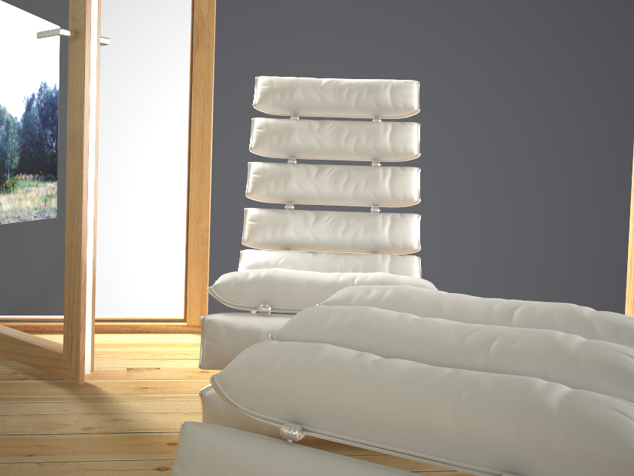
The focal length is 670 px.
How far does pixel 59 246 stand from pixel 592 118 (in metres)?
2.15

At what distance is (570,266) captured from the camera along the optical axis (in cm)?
284

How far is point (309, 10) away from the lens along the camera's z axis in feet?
8.48

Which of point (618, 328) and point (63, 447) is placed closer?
point (618, 328)

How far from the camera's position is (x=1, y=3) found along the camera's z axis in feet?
6.94

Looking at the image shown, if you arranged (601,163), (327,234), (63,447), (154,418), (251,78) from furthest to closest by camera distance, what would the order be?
(601,163)
(251,78)
(327,234)
(154,418)
(63,447)

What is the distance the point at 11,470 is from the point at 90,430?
240mm

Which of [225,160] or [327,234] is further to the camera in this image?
[225,160]

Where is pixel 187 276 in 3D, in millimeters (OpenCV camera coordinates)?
(-501, 150, 2604)

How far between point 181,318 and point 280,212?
792 mm

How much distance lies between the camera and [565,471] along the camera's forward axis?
738 mm

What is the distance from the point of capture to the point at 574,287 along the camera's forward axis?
112 inches

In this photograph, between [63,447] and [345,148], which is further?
[345,148]

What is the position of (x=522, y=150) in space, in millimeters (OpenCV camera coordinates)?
(856, -365, 2757)

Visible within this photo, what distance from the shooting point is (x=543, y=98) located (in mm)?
2747

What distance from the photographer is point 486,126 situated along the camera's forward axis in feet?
8.94

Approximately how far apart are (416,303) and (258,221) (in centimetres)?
104

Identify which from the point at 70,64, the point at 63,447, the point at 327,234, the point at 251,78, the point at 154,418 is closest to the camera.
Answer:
the point at 63,447

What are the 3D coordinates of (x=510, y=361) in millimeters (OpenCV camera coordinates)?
(264, 168, 918)

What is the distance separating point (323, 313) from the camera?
108 centimetres

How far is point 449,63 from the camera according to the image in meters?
2.68

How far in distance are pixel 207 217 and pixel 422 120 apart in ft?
3.10

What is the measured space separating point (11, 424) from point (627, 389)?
4.66ft
